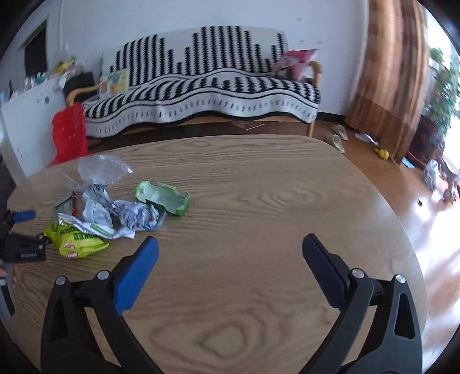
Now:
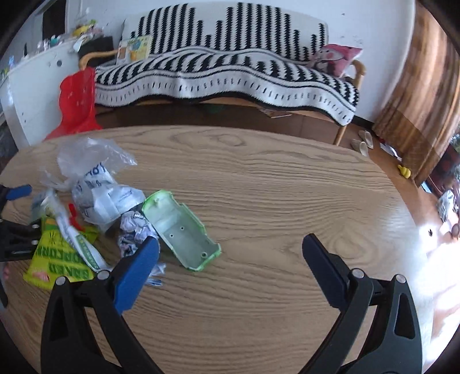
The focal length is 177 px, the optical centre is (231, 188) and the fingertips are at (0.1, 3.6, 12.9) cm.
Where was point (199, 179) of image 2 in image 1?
[179, 169]
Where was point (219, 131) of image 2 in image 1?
[192, 139]
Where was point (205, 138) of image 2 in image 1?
[181, 146]
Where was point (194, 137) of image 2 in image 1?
[174, 146]
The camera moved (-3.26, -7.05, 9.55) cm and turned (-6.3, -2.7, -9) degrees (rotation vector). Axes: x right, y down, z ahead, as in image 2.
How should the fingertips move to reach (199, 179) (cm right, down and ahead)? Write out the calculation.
In image 1: (179, 169)
Lens distortion: small
Without the rotation = (179, 169) rotated by (6.3, 2.7, 9) degrees = (192, 142)
Shift in y = 142 - 179 = -37 px
Pixels from centre = 142 - 188 = -46 px
Depth = (focal length × move down - pixels from centre × move ahead) / shift = (177 × (-7.05) - (-46) × 9.55) / (-37) = (-1247.85 - (-439.3)) / (-37) = -808.55 / (-37) = 21.9 cm
Right of the camera = (x - centre x) × depth / focal length = (199 - 231) × 21.9 / 177 = -4.0 cm
Down from the camera = (y - centre y) × depth / focal length = (179 - 188) × 21.9 / 177 = -1.1 cm
From the fingertips = (right, down, depth) - fingertips = (-4.0, -1.1, 21.9) - (0.1, 3.6, 12.9) = (-4.1, -4.7, 9.0) cm
Between the fingers? no
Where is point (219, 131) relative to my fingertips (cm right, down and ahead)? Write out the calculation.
In image 1: (192, 139)
Lens distortion: too large to triangulate
Depth by eye ≈ 28.5 cm
Right of the camera ≈ -1.9 cm
Down from the camera ≈ -9.6 cm
From the fingertips = (right, down, depth) - fingertips = (-1.9, -9.6, 28.5) - (0.1, 3.6, 12.9) = (-2.0, -13.2, 15.6) cm
Between the fingers? no
